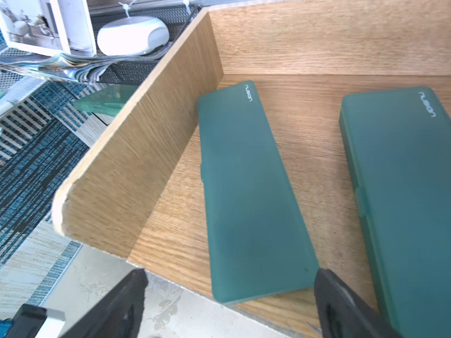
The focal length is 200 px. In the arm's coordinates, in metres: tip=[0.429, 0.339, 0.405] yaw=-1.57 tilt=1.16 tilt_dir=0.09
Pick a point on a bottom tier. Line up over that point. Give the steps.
Bottom tier: pixel (305, 119)
Where the gripper would land: (244, 298)
Offset right in the image ~ 0.070 m
Offset up in the image ~ 0.156 m
Image right, in the arm's axes = (cos(yaw), sin(yaw)) = (cos(-1.57), sin(-1.57)) = (0.001, -1.000)
Image up, in the arm's axes = (-sin(yaw), cos(yaw)) = (1.000, 0.001)
Move = offset right * image right + offset up * image up = 0.070 * (0.001, -1.000) + 0.156 * (1.000, 0.001) = (0.156, -0.070) m
New position = tip + move = (0.429, 0.339) + (0.156, -0.070) = (0.585, 0.269) m
Distance to move = sqrt(0.156**2 + (-0.070)**2) = 0.171 m
Lined up to begin with (within 0.02 m)? 0.171 >= 0.02, so no
